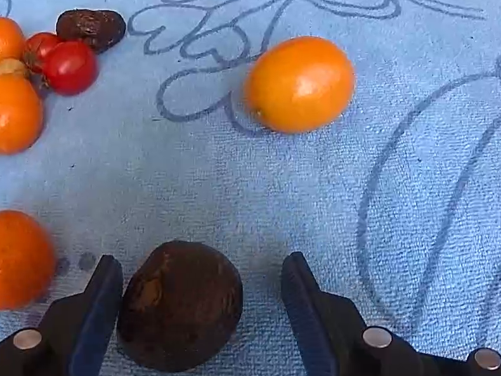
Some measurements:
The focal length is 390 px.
the dark brown round fruit real width: 3.4cm
nearer of the dark brown round fruit and the light blue cartoon-print towel: the dark brown round fruit
depth reading for the wrinkly dark date: 19.3cm
